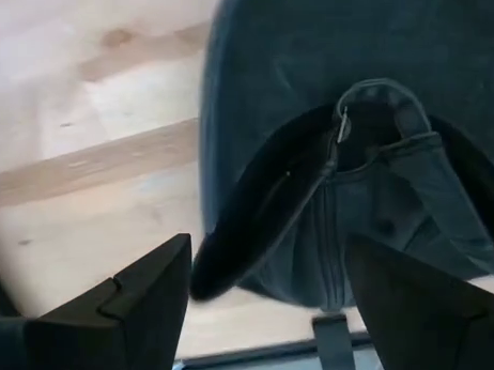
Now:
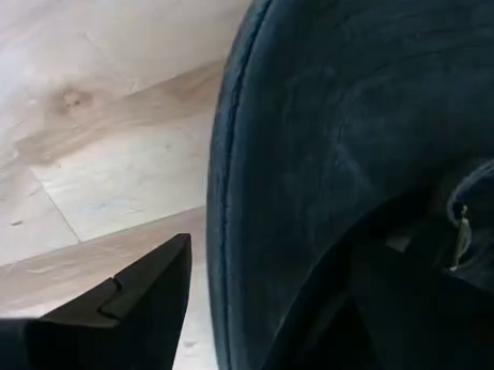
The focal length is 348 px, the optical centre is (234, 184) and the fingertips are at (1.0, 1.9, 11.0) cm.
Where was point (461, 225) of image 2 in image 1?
[343, 117]
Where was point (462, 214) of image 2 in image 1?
[344, 111]
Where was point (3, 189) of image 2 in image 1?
[62, 98]
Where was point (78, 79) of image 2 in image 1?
[125, 25]
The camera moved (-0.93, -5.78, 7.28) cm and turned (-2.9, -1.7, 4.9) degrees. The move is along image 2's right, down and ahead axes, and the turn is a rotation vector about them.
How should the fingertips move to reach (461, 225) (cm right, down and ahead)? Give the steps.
In image 1: (343, 117)
Lens distortion: small
Without the rotation = (343, 117) rotated by (2.9, 1.7, -4.9) degrees = (349, 88)
Disparity in y = 88 - 225 = -137 px
Pixels from centre = 88 - 184 = -96 px
Depth = (focal length * move down - pixels from centre * move ahead) / disparity = (348 * (-5.78) - (-96) * 7.28) / (-137) = (-2011.44 - (-698.88)) / (-137) = -1312.56 / (-137) = 9.6 cm
Right of the camera = (x - centre x) * depth / focal length = (461 - 234) * 9.6 / 348 = 6.3 cm
Down from the camera = (y - centre y) * depth / focal length = (225 - 184) * 9.6 / 348 = 1.1 cm
Offset = (right, down, depth) - fingertips = (6.3, 1.1, 9.6) - (1.0, 1.9, 11.0) = (5.3, -0.8, -1.4) cm
If I closed now, would that point be between the fingertips? no
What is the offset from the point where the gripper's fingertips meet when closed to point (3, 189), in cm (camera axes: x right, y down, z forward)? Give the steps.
In image 1: (62, 98)
Lens distortion: small
Without the rotation = (62, 98) rotated by (2.9, 1.7, -4.9) degrees = (65, 95)
Disparity in y = 95 - 189 = -94 px
Pixels from centre = 95 - 184 = -89 px
Depth = (focal length * move down - pixels from centre * move ahead) / disparity = (348 * (-5.78) - (-89) * 7.28) / (-94) = (-2011.44 - (-647.92)) / (-94) = -1363.52 / (-94) = 14.5 cm
Right of the camera ≈ -9.8 cm
Down from the camera ≈ 0.2 cm
Offset = (right, down, depth) - fingertips = (-9.8, 0.2, 14.5) - (1.0, 1.9, 11.0) = (-10.8, -1.7, 3.5) cm
If I closed now, would that point be between the fingertips? no
